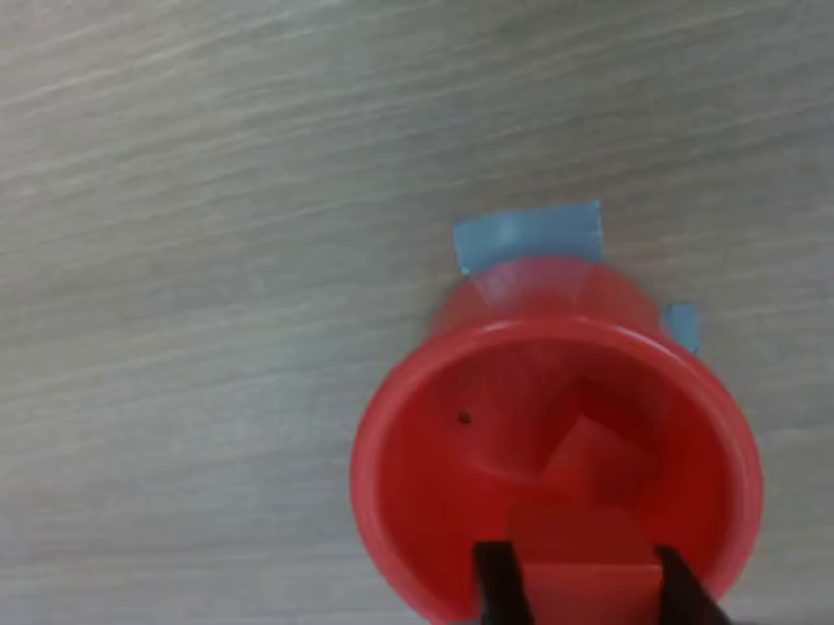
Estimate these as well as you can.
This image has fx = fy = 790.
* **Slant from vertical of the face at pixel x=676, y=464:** 8°
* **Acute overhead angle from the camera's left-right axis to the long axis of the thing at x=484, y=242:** 9°
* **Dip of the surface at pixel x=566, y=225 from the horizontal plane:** 1°
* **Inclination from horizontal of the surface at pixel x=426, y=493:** 88°
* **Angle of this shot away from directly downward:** 23°
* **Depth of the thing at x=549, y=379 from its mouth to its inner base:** 71 mm
